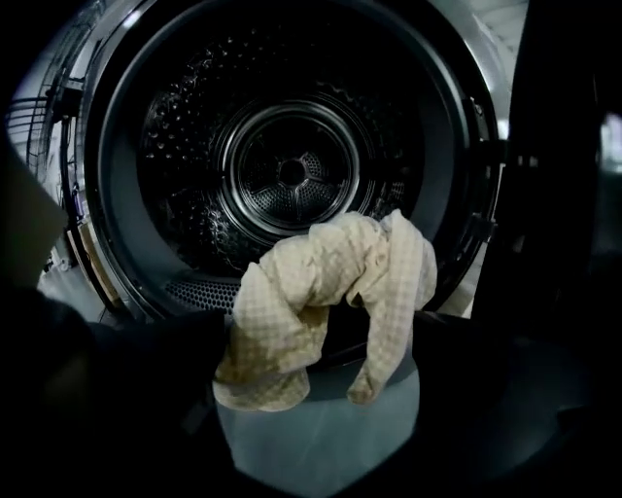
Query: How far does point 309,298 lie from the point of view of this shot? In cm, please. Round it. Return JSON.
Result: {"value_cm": 10}
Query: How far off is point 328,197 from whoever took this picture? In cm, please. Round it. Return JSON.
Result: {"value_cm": 54}
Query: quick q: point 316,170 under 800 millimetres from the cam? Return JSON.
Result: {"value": true}
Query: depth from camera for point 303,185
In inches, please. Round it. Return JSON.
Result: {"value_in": 21}
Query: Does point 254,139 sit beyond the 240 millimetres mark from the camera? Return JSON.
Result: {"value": true}
